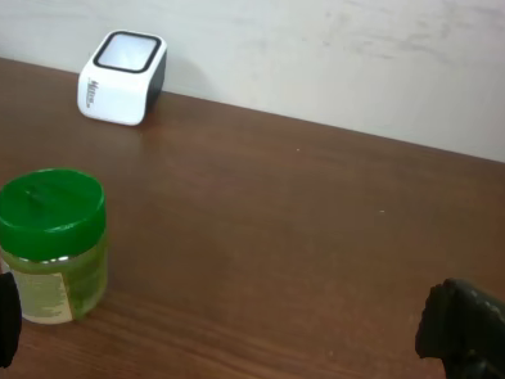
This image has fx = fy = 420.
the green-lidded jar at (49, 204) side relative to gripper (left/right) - Left
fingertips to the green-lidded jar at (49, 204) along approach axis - 145 millimetres
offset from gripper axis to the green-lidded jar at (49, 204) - Left by 103 millimetres, down by 67 millimetres
